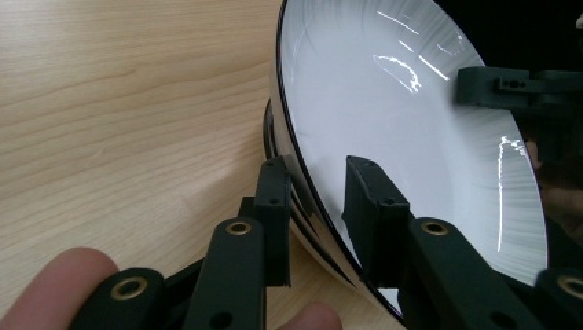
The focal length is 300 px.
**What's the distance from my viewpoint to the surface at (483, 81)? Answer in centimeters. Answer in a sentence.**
Looking through the camera, the surface at (483, 81) is about 17.9 cm away.

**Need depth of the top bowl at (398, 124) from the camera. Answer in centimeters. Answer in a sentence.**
The z-distance from the camera to the top bowl at (398, 124) is 17.5 cm.

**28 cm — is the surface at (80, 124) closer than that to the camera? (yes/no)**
yes

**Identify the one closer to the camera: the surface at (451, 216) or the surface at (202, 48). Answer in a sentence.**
In the depth comparison of the surface at (451, 216) and the surface at (202, 48), the closer one is the surface at (451, 216).

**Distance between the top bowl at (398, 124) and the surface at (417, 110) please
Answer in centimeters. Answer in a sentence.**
The distance from the top bowl at (398, 124) to the surface at (417, 110) is 2.1 cm.

